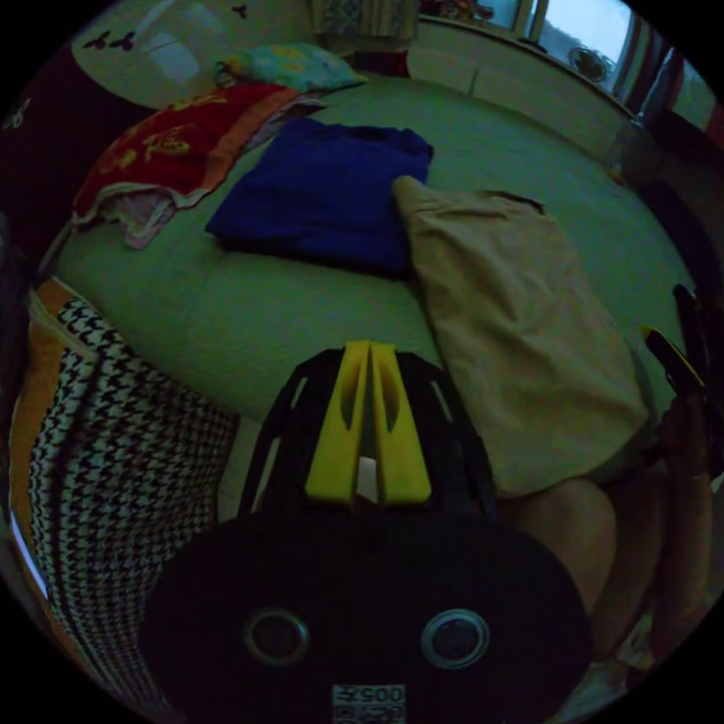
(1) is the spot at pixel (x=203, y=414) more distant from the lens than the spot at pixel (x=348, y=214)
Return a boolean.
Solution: True
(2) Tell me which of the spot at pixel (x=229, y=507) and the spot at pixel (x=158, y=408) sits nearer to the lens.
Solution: spot at pixel (x=158, y=408)
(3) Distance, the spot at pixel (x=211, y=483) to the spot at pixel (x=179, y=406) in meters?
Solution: 0.350
